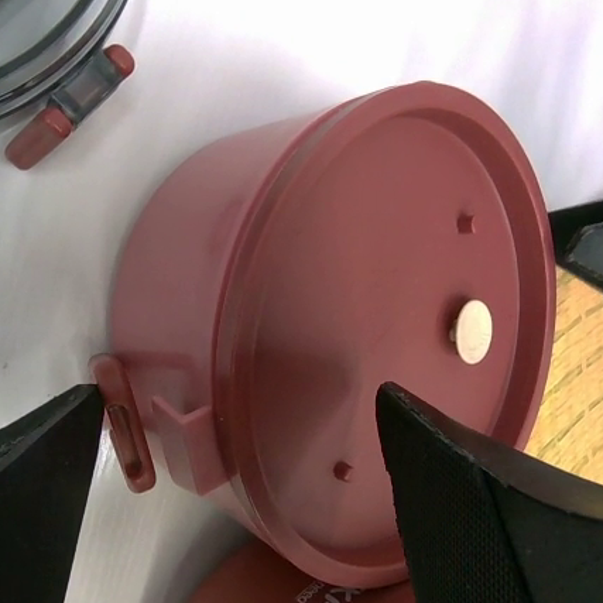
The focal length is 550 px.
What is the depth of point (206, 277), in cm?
13.0
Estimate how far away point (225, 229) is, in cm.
12.9
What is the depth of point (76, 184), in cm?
16.8
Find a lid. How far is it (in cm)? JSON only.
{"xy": [394, 261], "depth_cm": 16.0}
